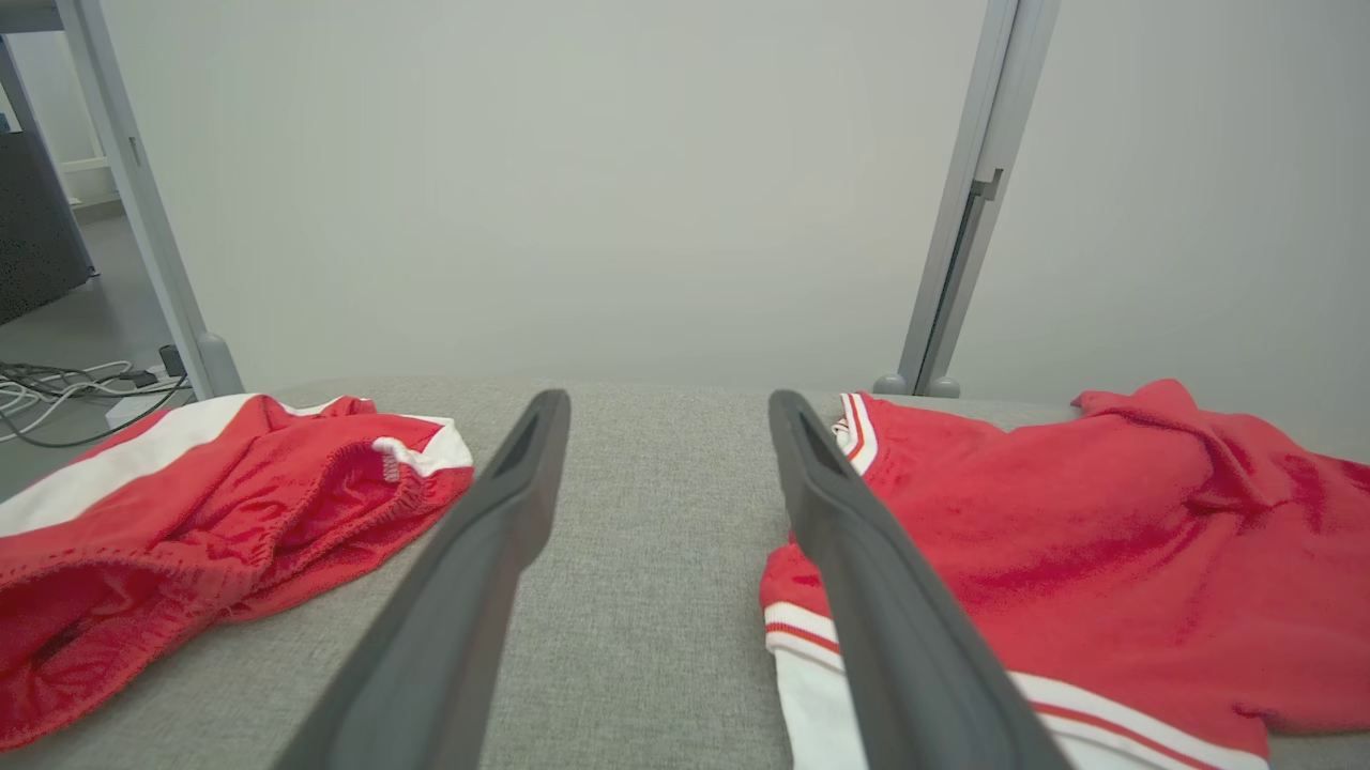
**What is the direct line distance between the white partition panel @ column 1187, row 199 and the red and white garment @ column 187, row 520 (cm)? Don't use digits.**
Eighty-nine centimetres.

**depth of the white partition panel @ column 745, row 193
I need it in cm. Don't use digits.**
Sixty centimetres.

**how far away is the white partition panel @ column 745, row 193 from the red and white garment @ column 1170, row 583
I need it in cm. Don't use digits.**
Fifty centimetres.

